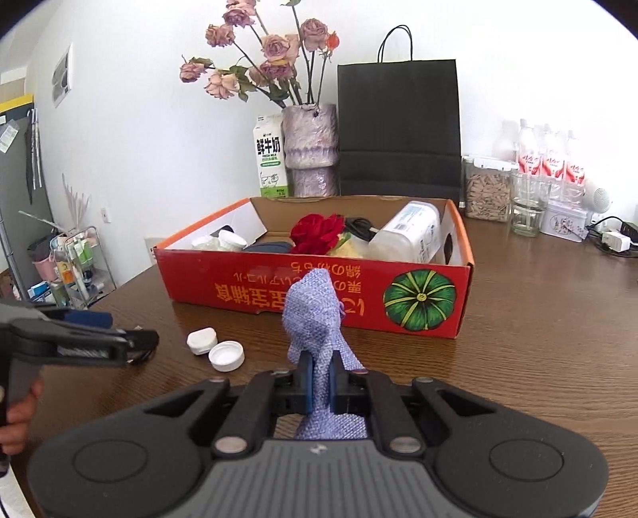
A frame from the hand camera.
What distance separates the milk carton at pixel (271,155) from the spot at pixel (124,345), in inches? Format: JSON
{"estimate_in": 24.1}
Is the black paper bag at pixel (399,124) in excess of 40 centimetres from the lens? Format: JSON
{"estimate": true}
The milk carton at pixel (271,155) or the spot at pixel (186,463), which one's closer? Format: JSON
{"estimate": "spot at pixel (186,463)"}
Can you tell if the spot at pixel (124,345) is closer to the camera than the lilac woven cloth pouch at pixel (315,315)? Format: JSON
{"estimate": false}
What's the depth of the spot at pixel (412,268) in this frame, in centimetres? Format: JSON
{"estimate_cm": 21.8}
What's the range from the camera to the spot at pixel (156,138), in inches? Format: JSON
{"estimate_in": 35.5}
